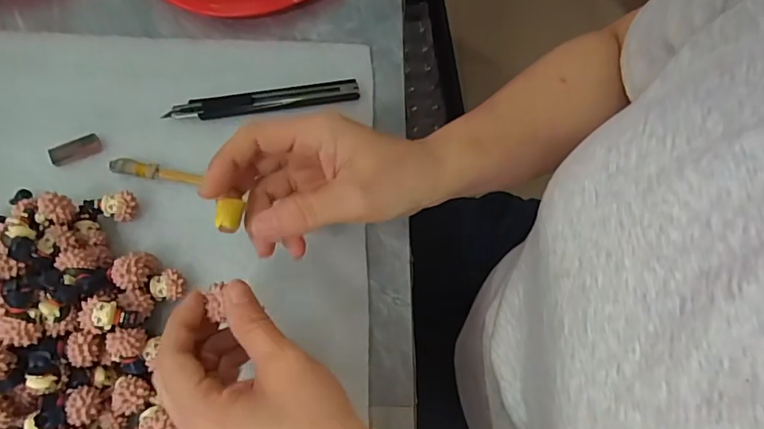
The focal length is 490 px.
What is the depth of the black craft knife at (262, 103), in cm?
35.3
